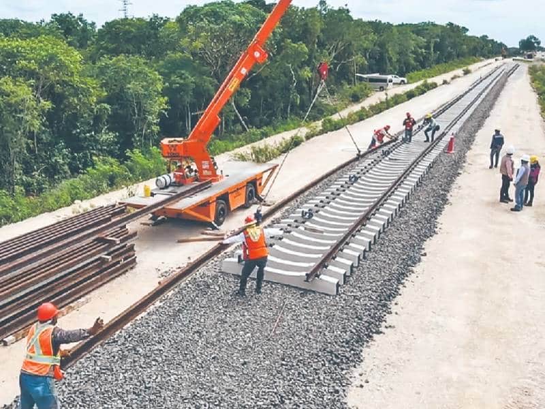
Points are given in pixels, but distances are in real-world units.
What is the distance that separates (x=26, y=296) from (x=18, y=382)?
1.70m

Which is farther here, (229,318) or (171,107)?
(171,107)

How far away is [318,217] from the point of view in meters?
11.9

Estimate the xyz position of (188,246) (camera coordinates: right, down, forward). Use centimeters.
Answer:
(-181, 90, 1160)

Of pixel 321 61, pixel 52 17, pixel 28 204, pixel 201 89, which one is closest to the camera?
pixel 28 204

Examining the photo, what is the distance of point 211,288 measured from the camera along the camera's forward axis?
339 inches

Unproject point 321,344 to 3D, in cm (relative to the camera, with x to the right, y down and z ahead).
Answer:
(63, 182, 703)

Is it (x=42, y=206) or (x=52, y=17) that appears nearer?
(x=42, y=206)

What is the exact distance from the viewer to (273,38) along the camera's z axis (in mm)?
32406

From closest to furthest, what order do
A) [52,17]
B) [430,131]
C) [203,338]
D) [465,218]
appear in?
1. [203,338]
2. [465,218]
3. [430,131]
4. [52,17]

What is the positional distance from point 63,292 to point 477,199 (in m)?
11.1

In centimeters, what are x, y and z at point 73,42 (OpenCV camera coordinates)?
(-1583, -1285, 4288)

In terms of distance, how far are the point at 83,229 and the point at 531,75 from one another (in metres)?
68.9

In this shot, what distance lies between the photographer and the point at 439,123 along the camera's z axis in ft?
91.9

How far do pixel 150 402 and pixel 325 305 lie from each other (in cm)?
315

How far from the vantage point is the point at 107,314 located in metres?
8.65

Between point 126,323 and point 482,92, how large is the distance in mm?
44182

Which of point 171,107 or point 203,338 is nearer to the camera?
point 203,338

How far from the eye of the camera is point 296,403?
591 centimetres

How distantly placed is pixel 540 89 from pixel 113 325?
48.7m

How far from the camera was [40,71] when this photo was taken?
20500 millimetres

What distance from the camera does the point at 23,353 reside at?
295 inches

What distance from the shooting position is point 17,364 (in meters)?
7.23
